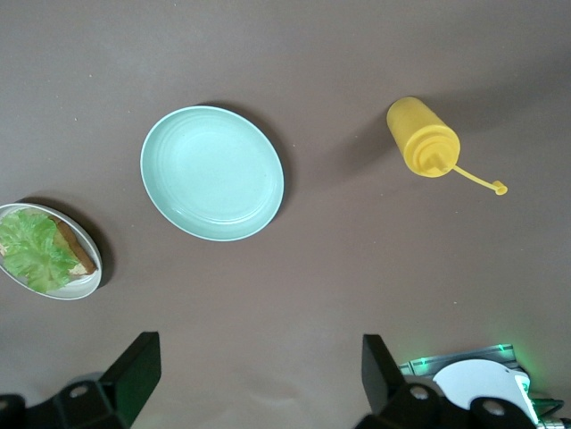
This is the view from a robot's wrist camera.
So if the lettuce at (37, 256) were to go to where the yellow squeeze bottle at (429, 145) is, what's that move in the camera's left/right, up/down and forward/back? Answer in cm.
right 56.0, then up 13.4, then back 28.3
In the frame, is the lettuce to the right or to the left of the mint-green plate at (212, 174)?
left
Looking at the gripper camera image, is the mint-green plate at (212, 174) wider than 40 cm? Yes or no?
No
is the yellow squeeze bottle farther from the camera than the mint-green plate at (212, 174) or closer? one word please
closer
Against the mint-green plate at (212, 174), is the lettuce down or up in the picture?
down
